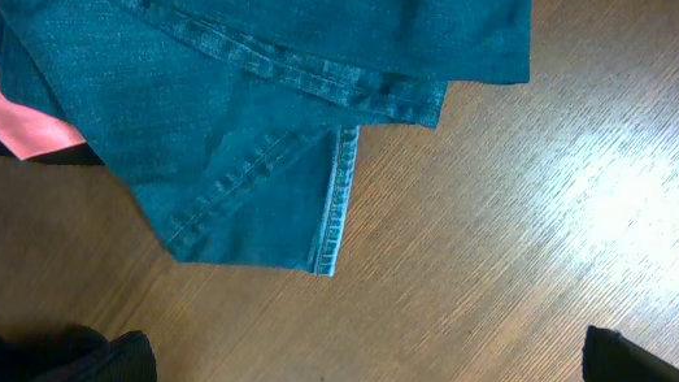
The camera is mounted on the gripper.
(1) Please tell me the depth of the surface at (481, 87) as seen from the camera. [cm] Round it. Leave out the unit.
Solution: 28
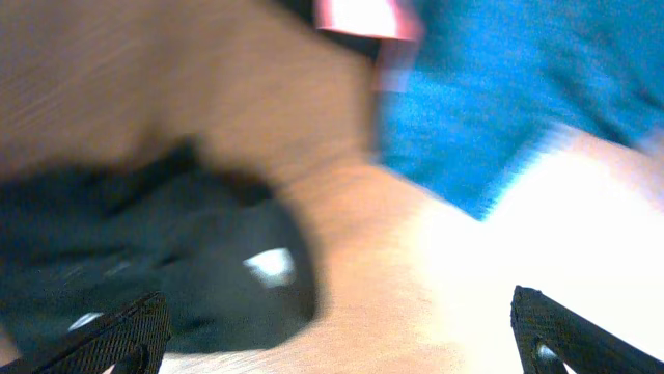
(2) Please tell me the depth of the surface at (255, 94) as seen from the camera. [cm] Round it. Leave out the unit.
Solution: 29
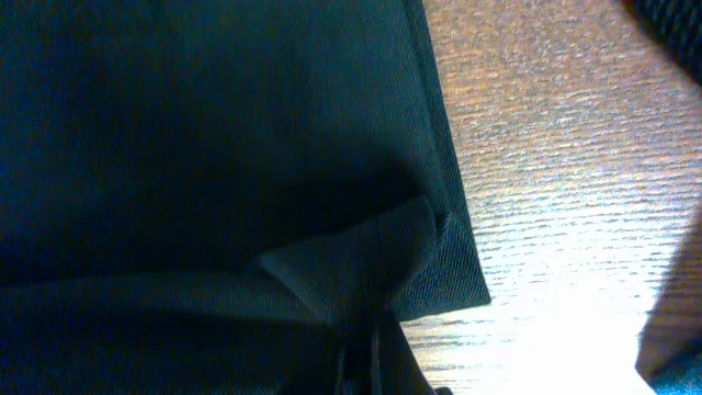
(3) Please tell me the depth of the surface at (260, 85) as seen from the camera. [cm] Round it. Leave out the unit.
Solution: 13
